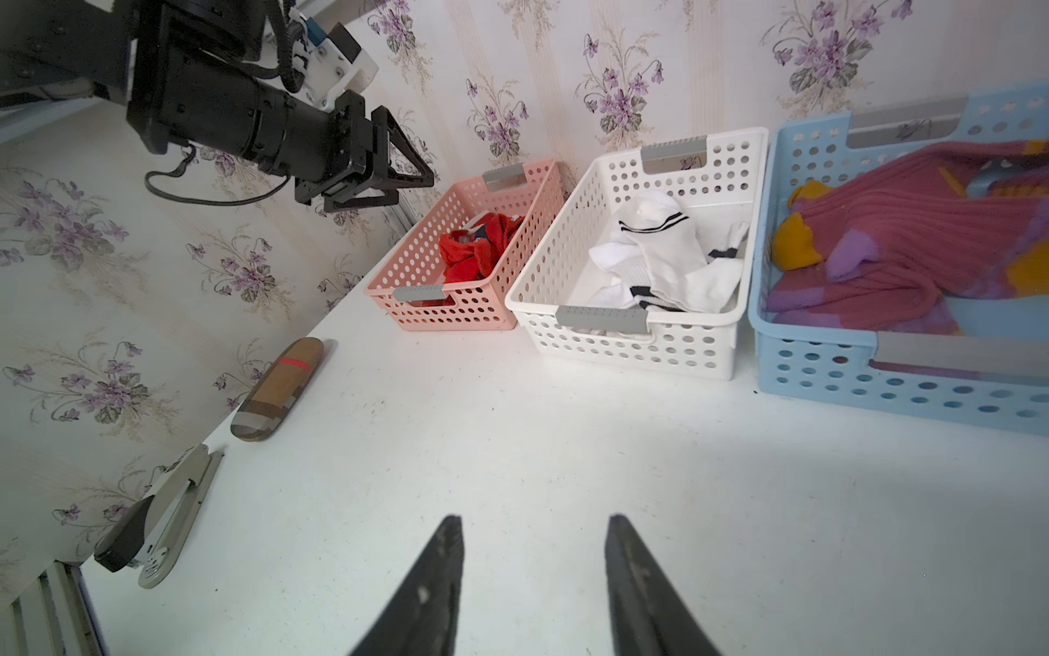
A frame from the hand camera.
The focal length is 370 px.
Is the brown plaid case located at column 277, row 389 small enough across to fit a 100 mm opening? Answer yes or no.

yes

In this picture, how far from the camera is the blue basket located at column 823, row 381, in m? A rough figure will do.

It's roughly 0.26 m from the lens.

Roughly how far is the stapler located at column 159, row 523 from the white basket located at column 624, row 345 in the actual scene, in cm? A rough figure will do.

Around 54 cm, point to point.

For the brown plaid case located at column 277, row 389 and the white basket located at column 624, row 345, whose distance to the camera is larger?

I'd go with the brown plaid case.

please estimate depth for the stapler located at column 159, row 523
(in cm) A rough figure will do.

Around 41 cm.

